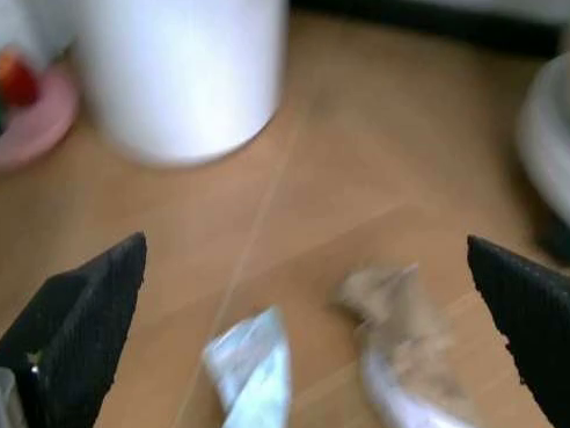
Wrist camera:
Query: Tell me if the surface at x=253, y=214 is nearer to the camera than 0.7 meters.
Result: Yes
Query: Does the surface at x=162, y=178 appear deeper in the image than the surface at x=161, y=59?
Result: Yes
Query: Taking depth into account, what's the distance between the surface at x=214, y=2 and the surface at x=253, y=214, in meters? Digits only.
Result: 0.227
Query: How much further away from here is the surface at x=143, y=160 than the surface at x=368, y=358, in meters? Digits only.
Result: 0.205
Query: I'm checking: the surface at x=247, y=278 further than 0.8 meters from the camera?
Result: No
